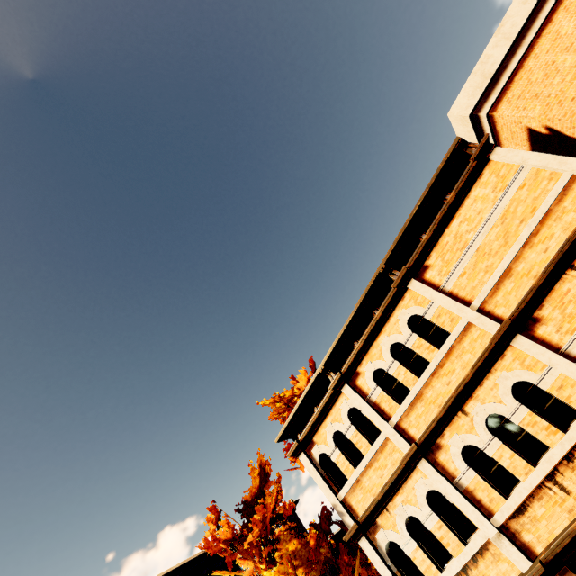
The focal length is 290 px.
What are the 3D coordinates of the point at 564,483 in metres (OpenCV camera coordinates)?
(5.62, 3.98, 5.85)

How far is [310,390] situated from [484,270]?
6.46 m

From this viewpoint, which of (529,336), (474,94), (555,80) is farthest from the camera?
(474,94)

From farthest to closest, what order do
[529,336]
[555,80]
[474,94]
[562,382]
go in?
[474,94] > [555,80] > [529,336] > [562,382]

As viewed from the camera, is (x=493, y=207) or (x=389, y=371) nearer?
(x=493, y=207)

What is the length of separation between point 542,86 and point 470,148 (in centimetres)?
197

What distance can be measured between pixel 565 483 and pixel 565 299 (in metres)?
3.78

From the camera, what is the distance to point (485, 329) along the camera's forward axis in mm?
7066

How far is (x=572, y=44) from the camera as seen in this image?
23.1 ft

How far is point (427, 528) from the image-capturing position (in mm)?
7445

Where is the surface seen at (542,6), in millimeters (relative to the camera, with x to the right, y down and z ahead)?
(6645, -7351, 7527)

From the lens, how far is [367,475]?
852 centimetres

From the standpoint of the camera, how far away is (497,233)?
7.38 m

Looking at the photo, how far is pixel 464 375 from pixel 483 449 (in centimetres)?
169

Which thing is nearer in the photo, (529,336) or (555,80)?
(529,336)

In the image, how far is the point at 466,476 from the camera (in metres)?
6.93

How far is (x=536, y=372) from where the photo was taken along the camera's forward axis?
642 cm

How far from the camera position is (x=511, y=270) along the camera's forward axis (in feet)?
23.1

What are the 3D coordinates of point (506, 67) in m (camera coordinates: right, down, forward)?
(5.95, -6.03, 7.86)

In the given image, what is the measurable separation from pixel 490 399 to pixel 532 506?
7.05ft

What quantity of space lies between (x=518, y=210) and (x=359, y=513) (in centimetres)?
941

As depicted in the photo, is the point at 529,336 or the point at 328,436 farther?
the point at 328,436

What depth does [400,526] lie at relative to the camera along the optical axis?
770cm
